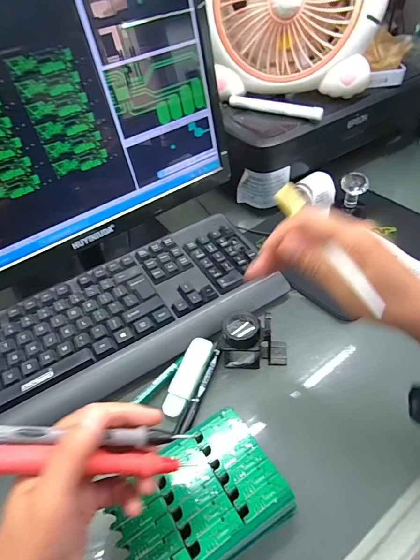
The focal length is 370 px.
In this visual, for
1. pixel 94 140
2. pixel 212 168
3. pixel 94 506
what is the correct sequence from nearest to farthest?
1. pixel 94 506
2. pixel 94 140
3. pixel 212 168

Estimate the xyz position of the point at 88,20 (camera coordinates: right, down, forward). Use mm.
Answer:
(-120, -255, 360)

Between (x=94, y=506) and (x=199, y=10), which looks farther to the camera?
(x=199, y=10)

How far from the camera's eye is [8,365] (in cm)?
38.3

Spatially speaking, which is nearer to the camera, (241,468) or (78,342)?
(241,468)

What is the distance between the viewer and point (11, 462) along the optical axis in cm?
20.2

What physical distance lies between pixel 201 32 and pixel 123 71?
0.108 metres

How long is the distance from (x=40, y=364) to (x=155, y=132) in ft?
0.982

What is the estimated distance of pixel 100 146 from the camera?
420 mm

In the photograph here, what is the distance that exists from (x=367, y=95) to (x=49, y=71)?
0.473 m

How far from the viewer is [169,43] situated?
0.417 meters

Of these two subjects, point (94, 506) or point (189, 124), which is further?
point (189, 124)

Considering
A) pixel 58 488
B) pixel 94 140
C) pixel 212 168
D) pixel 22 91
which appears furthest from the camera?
pixel 212 168

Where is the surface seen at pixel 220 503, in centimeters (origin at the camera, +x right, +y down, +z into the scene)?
(0.8, 17.1, 28.1)

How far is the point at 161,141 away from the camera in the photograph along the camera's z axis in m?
0.461

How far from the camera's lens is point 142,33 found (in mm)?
394

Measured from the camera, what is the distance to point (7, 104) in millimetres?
354

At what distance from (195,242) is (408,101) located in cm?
49.4

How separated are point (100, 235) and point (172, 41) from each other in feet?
0.787

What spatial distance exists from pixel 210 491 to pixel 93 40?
0.433 m

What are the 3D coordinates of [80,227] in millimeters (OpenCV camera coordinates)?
(-161, -65, 453)

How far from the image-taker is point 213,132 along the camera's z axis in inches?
19.48

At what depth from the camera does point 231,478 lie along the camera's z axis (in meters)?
0.291
